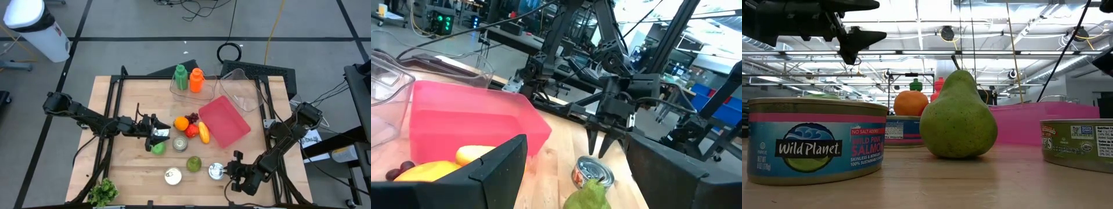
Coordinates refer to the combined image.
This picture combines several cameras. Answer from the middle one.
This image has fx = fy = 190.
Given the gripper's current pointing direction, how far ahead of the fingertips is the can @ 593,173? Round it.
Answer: Roughly 0.21 metres.
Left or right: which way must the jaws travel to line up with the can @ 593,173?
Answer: Right.
